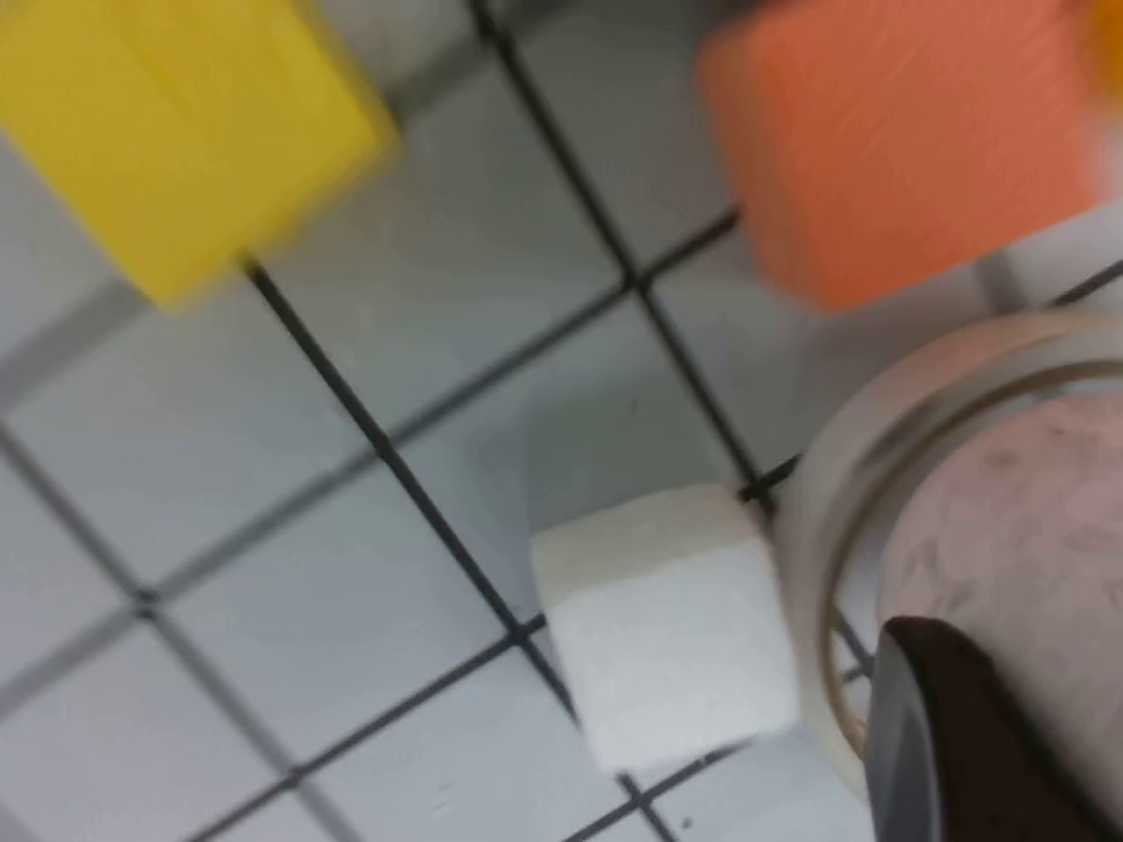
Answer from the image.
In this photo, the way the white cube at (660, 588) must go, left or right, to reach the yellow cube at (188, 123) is left.
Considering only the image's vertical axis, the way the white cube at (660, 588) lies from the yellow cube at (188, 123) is down.
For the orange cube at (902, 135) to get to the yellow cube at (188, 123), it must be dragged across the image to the left.
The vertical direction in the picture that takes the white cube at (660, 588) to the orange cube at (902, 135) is up.
